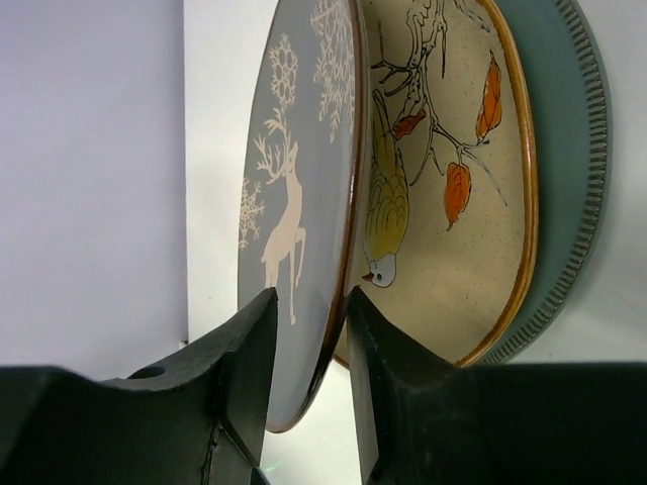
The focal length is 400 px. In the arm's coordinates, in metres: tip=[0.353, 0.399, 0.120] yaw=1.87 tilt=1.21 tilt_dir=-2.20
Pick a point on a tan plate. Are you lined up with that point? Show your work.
Tan plate: at (443, 257)
Going straight down, the gripper lands at: (429, 284)
Offset right in the image ≈ 0.009 m
Offset up in the image ≈ 0.013 m
Image right, in the arm's axes = (cos(yaw), sin(yaw)) = (cos(1.87), sin(1.87)) = (-0.295, 0.956)
Image up, in the arm's axes = (-sin(yaw), cos(yaw)) = (-0.956, -0.295)
Move = offset right * image right + offset up * image up = 0.009 * (-0.295, 0.956) + 0.013 * (-0.956, -0.295) = (-0.015, 0.005) m
Goal = tip + move = (0.353, 0.399) + (-0.015, 0.005) = (0.338, 0.404) m
Length of the move = sqrt((-0.015)^2 + 0.005^2) = 0.016 m
Lined up (within 0.02 m)? 0.016 < 0.02, so yes
